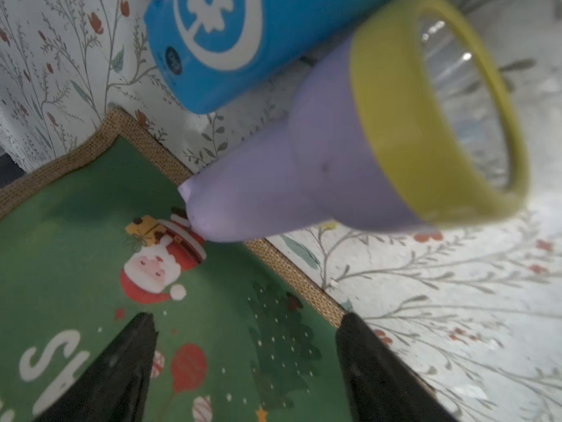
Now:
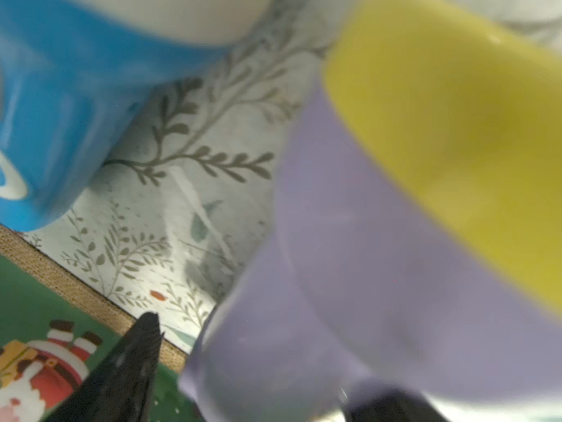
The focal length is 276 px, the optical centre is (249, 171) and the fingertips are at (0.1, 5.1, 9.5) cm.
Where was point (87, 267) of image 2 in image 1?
[208, 165]
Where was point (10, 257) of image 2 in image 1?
[136, 145]
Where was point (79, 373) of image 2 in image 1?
[199, 253]
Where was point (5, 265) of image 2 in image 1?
[131, 151]
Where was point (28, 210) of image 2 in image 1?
[222, 87]
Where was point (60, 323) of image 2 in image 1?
[179, 210]
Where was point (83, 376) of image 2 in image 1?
[204, 257]
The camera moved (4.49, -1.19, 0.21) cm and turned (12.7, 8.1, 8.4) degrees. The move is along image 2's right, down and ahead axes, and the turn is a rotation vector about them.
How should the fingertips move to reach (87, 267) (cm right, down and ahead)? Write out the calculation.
In image 1: (208, 165)
Lens distortion: small
With the camera's turn undone = (208, 165) rotated by (-12.7, -8.1, -8.4) degrees = (170, 237)
Parallax in x = 170 - 87 = 83 px
Pixels from centre = 170 - 249 = -79 px
Depth = (focal length · move right - pixels from centre · move ahead) / parallax = (276 · 4.49 - (-79) · 0.21) / 83 = (1239.24 - (-16.59)) / 83 = 1255.83 / 83 = 15.1 cm
Right of the camera ≈ -8.8 cm
Down from the camera ≈ 4.9 cm
Offset = (right, down, depth) - fingertips = (-8.8, 4.9, 15.1) - (0.1, 5.1, 9.5) = (-8.9, -0.2, 5.6) cm
Is that point where the fingertips would close? no
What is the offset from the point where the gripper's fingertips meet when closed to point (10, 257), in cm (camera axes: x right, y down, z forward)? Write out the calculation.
In image 1: (136, 145)
Lens distortion: small
With the camera's turn undone = (136, 145) rotated by (-12.7, -8.1, -8.4) degrees = (88, 228)
Parallax in x = 88 - 10 = 78 px
Pixels from centre = 88 - 249 = -161 px
Depth = (focal length · move right - pixels from centre · move ahead) / parallax = (276 · 4.49 - (-161) · 0.21) / 78 = (1239.24 - (-33.81)) / 78 = 1273.05 / 78 = 16.3 cm
Right of the camera ≈ -14.1 cm
Down from the camera ≈ 4.8 cm
Offset = (right, down, depth) - fingertips = (-14.1, 4.8, 16.3) - (0.1, 5.1, 9.5) = (-14.2, -0.3, 6.8) cm
Is that point where the fingertips would close? no
